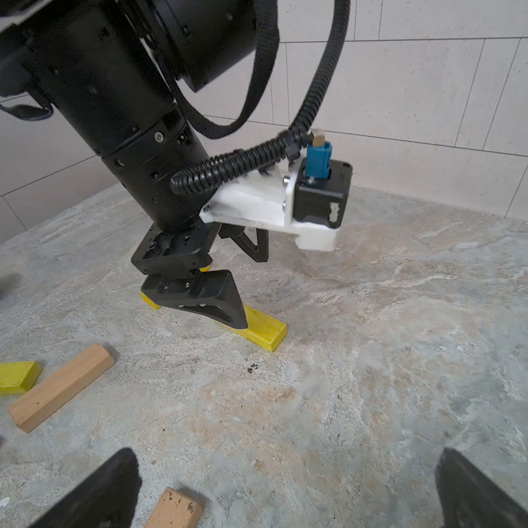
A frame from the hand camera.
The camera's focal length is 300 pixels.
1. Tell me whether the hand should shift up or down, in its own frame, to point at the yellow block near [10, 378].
down
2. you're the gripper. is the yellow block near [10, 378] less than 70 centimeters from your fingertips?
yes
